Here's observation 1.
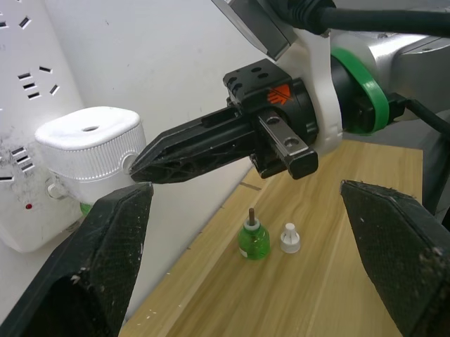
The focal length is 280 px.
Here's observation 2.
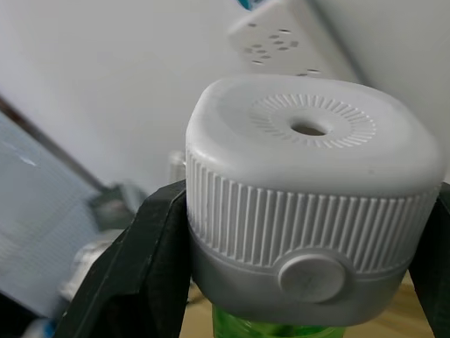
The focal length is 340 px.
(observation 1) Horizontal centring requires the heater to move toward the right.
